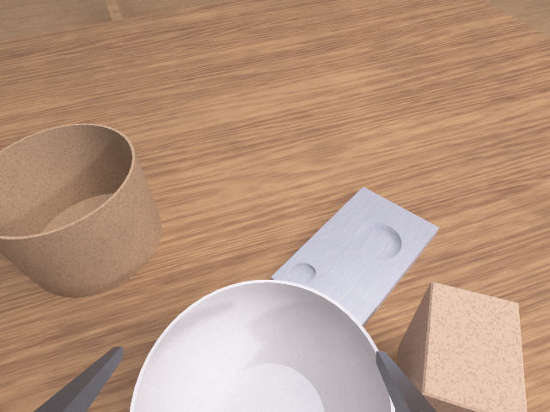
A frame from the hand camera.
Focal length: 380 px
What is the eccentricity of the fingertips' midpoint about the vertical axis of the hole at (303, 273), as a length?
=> 82 mm
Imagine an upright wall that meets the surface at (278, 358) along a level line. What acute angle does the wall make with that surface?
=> 47°
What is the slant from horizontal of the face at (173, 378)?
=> 67°
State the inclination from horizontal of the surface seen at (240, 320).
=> 65°
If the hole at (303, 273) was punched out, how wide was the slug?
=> 16 mm
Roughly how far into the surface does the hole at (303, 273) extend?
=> 4 mm
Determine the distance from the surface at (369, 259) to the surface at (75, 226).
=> 177 mm
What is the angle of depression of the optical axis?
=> 49°
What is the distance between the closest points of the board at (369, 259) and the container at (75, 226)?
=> 88 mm
